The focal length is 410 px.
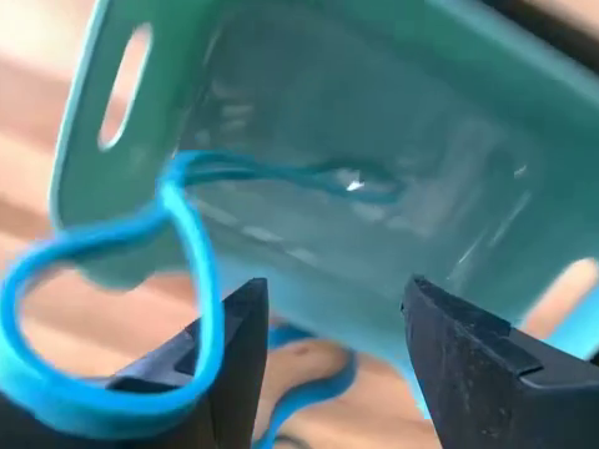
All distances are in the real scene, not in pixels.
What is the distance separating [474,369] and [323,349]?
0.130m

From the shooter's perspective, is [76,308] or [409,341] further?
[76,308]

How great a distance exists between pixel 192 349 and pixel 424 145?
4.57 inches

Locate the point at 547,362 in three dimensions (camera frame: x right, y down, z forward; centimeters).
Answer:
(3.8, 2.1, 6.2)

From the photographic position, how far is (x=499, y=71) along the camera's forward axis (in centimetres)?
12.9

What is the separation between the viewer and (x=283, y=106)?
146mm

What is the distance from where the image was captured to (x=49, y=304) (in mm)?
188

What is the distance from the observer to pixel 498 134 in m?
0.143

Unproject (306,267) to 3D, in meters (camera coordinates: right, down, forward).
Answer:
(0.003, 0.018, 0.169)

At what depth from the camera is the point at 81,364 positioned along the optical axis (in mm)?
202

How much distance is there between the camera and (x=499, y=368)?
6.2 cm

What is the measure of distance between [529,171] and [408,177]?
43 millimetres

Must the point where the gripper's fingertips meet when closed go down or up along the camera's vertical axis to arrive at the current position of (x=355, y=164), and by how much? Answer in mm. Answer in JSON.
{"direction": "up", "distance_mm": 41}

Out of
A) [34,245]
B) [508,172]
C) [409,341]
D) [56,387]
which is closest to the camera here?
[56,387]

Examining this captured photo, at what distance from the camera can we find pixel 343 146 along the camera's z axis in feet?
0.495

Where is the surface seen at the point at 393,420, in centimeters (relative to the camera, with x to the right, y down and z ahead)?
(4.9, 10.2, 20.9)

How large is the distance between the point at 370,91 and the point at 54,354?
0.632 feet

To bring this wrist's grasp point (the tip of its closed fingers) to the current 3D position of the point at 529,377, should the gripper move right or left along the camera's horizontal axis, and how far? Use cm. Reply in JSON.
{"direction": "right", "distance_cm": 2.2}

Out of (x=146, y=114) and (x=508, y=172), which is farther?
(x=508, y=172)

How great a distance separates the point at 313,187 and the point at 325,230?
18 millimetres

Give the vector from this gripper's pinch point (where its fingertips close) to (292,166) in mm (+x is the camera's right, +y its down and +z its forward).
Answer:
(-14, -41, 45)

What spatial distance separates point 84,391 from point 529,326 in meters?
0.194

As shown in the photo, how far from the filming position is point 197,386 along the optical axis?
0.176 feet

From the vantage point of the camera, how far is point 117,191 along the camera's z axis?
0.124 metres

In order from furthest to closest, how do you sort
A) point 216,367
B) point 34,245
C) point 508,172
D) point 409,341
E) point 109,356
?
point 109,356, point 34,245, point 508,172, point 409,341, point 216,367

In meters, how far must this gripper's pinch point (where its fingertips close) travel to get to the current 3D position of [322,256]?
0.059

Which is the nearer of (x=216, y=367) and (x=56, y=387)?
(x=56, y=387)
